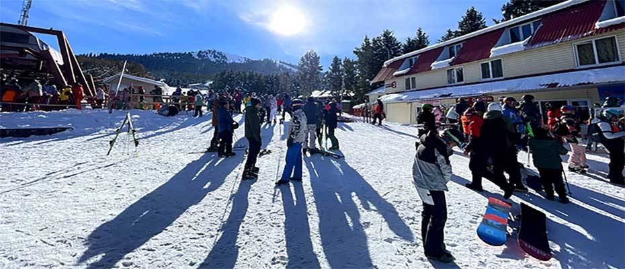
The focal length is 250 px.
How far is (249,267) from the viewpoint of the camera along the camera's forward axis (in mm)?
2684

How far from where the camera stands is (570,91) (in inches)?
576

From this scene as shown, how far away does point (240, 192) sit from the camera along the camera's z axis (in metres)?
4.85

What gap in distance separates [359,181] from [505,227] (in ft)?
9.46

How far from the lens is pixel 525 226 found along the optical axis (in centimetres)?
301

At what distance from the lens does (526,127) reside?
640 cm

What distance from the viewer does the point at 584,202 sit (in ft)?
14.7

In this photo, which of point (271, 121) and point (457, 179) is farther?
point (271, 121)

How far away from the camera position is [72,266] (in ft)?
8.47

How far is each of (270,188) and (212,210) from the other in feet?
4.38

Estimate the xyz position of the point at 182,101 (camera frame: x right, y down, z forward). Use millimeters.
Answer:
(-10003, -2507, 19344)

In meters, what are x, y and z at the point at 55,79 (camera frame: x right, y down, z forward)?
(-18.13, -3.86, 17.73)

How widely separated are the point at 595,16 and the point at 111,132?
2510 cm

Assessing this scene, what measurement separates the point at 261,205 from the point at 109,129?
11364 mm

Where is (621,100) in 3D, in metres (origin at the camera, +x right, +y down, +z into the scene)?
(14.42, -1.58, 11.74)

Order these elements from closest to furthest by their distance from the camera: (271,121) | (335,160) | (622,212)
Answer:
(622,212)
(335,160)
(271,121)

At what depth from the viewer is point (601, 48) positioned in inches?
532

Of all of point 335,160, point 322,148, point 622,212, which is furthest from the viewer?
point 322,148

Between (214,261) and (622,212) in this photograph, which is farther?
(622,212)

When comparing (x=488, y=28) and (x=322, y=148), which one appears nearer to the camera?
(x=322, y=148)

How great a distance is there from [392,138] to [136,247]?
11461 mm

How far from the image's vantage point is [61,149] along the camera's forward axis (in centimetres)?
776

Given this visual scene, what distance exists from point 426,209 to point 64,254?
410 cm
